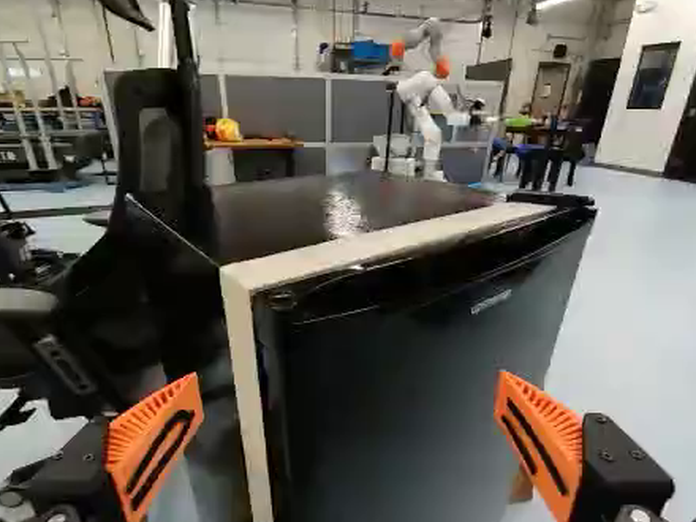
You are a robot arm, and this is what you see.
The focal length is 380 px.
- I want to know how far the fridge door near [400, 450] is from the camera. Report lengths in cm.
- 34.3 cm
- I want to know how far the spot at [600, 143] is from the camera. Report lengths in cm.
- 709.5 cm
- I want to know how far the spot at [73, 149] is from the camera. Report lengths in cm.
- 455.8 cm
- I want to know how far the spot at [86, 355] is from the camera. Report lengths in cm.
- 64.9 cm
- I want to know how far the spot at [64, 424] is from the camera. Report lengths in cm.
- 110.6 cm
